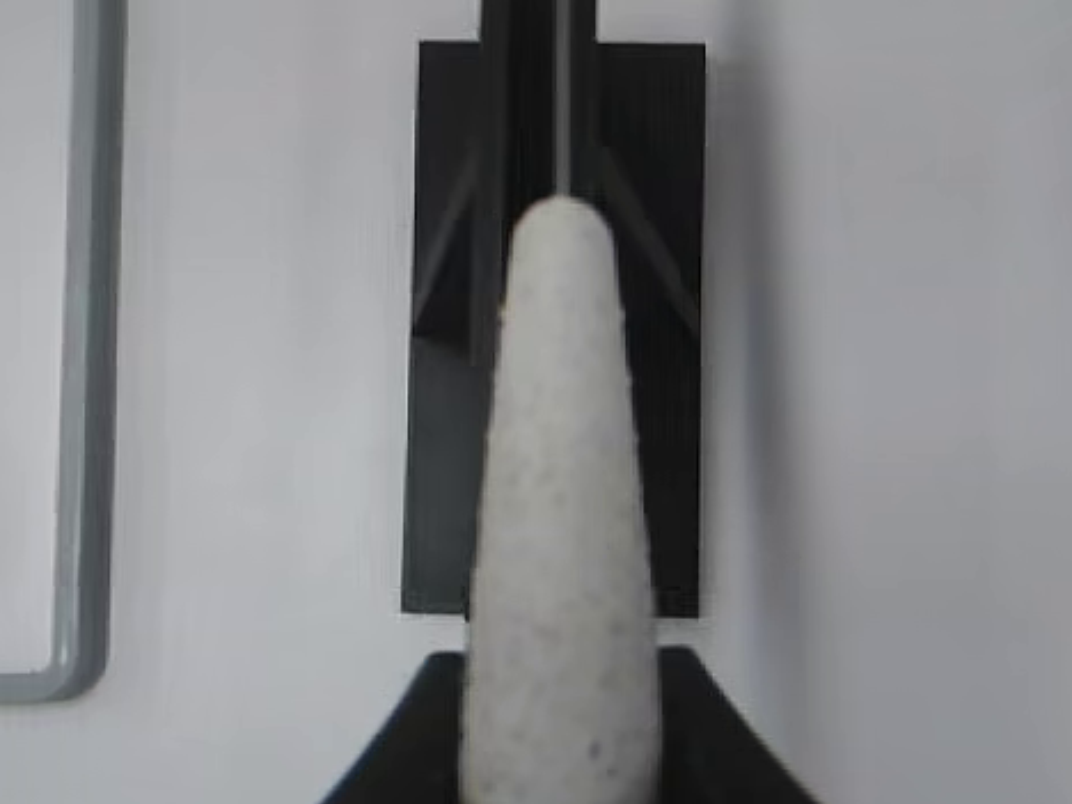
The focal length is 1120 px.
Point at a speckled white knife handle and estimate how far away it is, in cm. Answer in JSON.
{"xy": [562, 715], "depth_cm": 9.8}
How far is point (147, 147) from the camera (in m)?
0.313
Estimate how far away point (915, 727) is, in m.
0.298
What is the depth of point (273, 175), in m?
0.312
